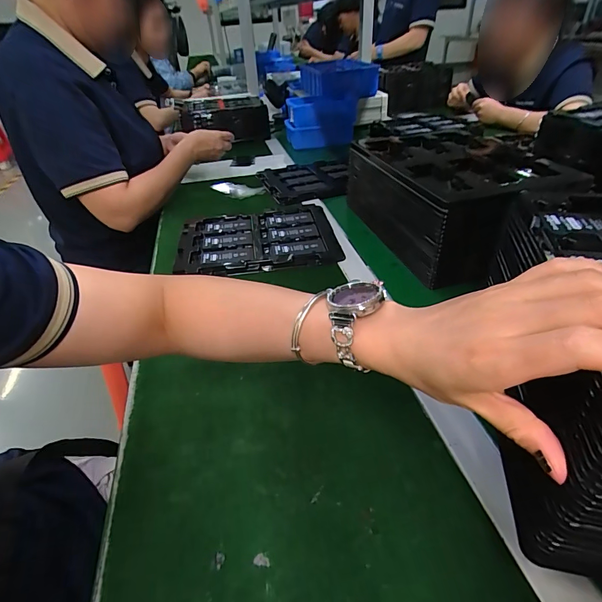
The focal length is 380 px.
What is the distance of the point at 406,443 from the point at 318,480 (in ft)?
0.30

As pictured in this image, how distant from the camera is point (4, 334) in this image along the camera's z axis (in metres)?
0.23

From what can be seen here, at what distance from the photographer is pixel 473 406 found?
22.0 centimetres

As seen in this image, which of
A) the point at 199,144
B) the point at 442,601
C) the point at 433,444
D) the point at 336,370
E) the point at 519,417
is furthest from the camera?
the point at 199,144

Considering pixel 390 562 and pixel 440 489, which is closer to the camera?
pixel 390 562

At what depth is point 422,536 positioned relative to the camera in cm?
29.0

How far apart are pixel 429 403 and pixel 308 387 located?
0.407 ft

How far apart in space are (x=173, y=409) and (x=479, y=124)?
1.29 meters

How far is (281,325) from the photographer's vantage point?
30.2cm

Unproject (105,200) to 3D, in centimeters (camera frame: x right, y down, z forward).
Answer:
(-37.1, -19.1, 71.1)

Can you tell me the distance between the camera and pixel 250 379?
42.6cm

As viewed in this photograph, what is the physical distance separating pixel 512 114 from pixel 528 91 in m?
0.10

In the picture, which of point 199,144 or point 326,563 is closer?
point 326,563

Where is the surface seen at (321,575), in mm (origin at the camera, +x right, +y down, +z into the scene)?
(15, 198, 271)

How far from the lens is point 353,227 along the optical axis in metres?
0.70

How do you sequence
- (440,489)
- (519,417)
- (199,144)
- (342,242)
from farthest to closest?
1. (199,144)
2. (342,242)
3. (440,489)
4. (519,417)

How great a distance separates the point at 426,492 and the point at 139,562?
234 mm

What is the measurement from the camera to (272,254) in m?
0.64

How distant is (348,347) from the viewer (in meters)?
0.28

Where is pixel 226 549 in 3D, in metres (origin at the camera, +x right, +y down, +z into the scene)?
(-0.057, 0.190, 0.288)

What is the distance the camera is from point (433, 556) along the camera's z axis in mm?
278

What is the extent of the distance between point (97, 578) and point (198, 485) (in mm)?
90
